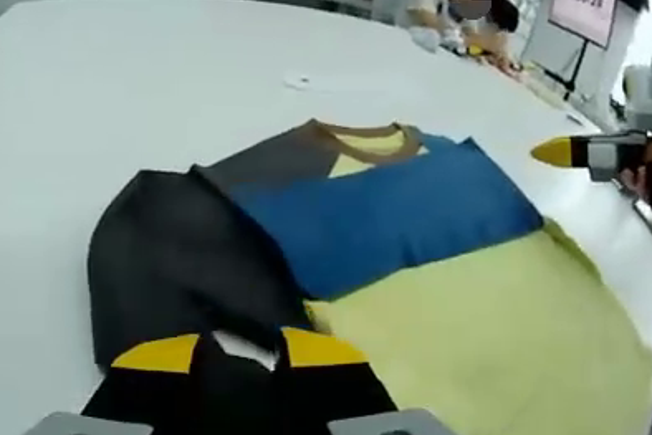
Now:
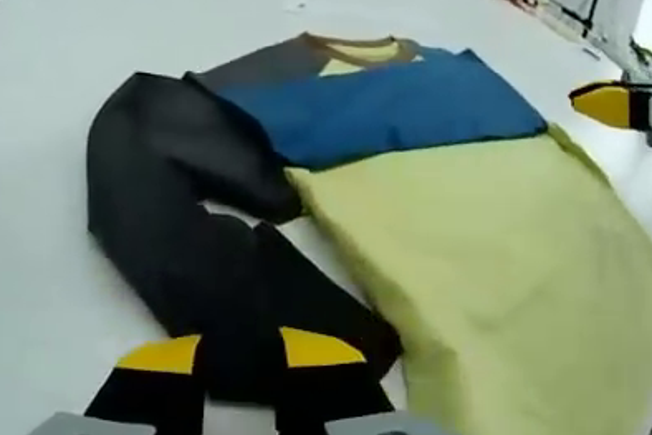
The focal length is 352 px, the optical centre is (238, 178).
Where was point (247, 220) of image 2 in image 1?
[264, 362]
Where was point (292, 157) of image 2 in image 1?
[310, 288]
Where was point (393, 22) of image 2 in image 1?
[392, 100]
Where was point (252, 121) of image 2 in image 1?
[267, 238]
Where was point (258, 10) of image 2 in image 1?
[261, 83]
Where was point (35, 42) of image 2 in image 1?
[22, 93]
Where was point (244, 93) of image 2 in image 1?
[256, 199]
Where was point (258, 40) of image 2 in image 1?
[263, 123]
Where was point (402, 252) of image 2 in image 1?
[415, 382]
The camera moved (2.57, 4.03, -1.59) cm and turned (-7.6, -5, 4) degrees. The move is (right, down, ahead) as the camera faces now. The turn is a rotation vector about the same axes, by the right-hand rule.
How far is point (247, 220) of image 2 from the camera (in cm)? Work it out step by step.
Same point in image 1: (264, 362)
Lens distortion: too large to triangulate
Depth by eye ≈ 17.0 cm
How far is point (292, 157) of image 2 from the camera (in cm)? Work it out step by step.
Same point in image 1: (310, 288)
Lens distortion: small
Without the rotation = (310, 288) rotated by (7.6, 5, -4) degrees = (346, 234)
Parallax in y = 234 - 157 = 77 px
Pixels from centre = 234 - 178 = 56 px
Depth = (focal length × move down - pixels from centre × move ahead) / parallax = (352 × 4.03 - 56 × (-1.59)) / 77 = (1418.56 - (-89.04)) / 77 = 1507.6 / 77 = 19.6 cm
